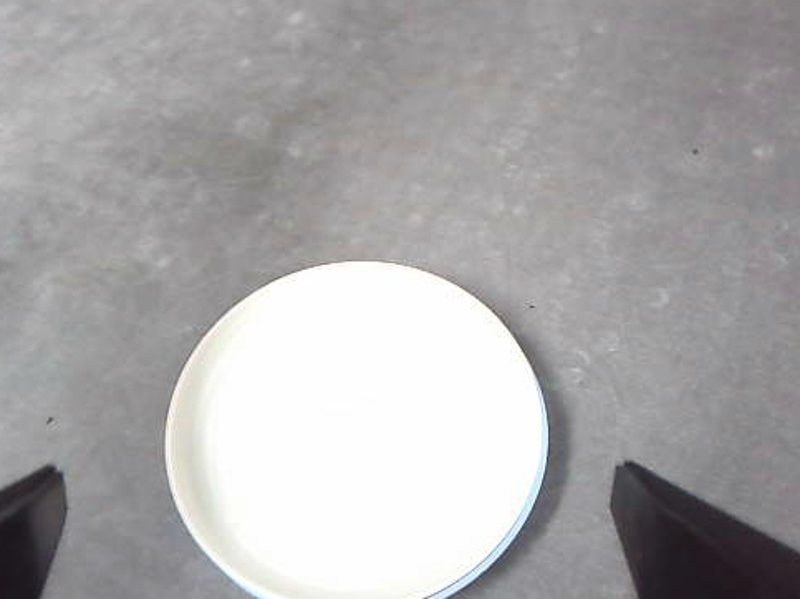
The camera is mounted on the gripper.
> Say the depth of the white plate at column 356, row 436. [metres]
Somewhere near 0.425 metres.
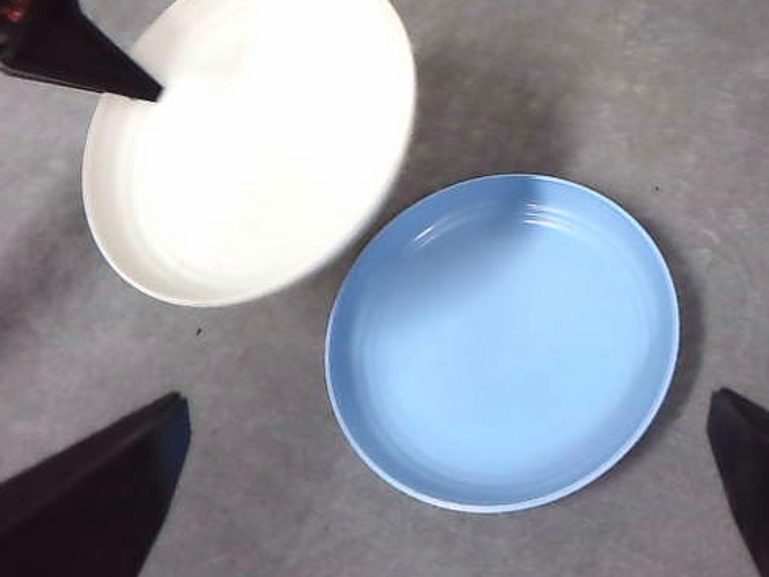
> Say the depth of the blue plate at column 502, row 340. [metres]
Somewhere near 0.406 metres.
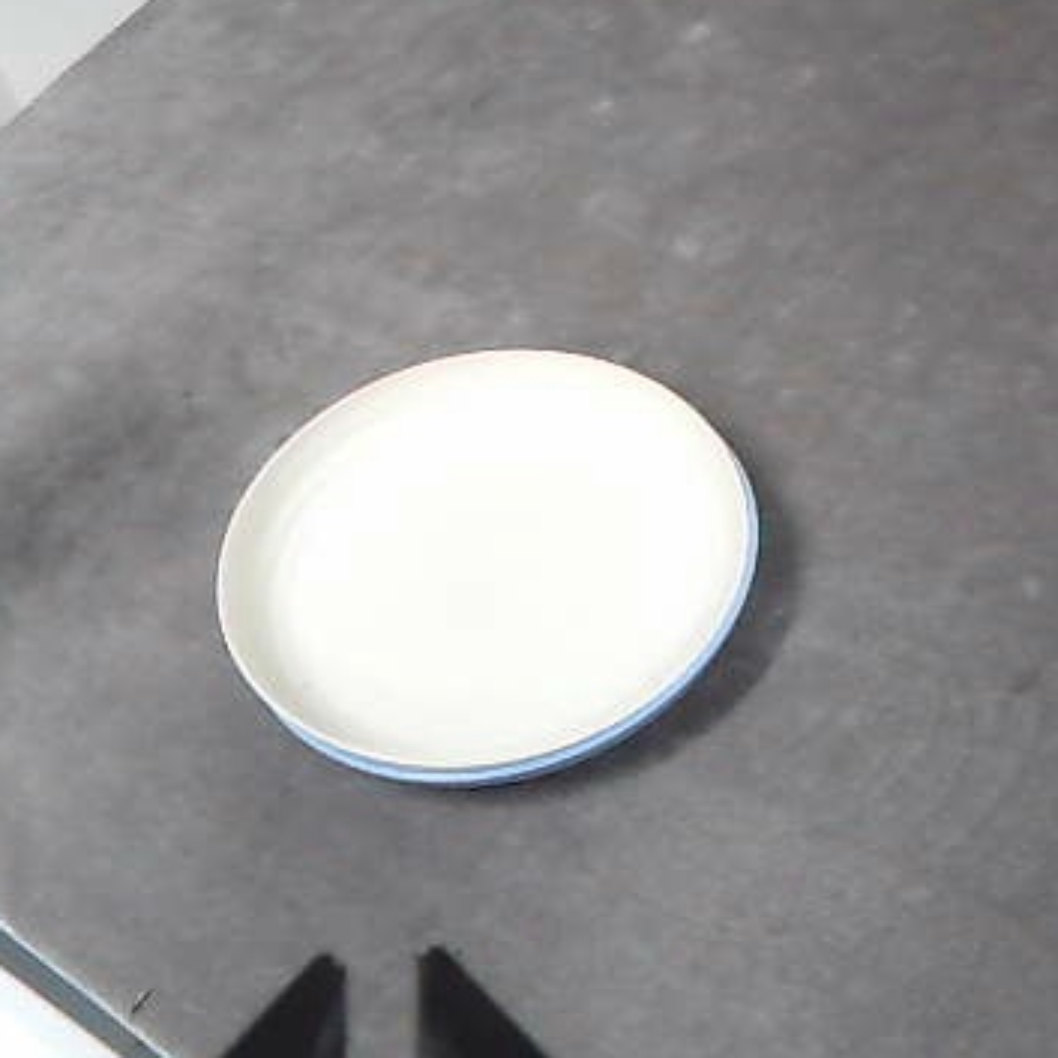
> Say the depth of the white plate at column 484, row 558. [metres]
Somewhere near 0.529 metres.
